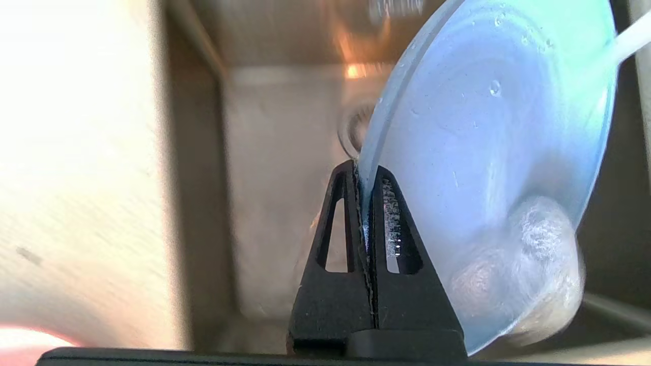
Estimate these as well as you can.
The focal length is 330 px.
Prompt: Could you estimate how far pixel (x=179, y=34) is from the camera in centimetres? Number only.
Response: 35.3

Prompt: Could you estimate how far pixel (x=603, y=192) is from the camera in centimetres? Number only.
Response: 40.6

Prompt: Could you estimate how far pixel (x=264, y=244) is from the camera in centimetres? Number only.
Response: 50.6

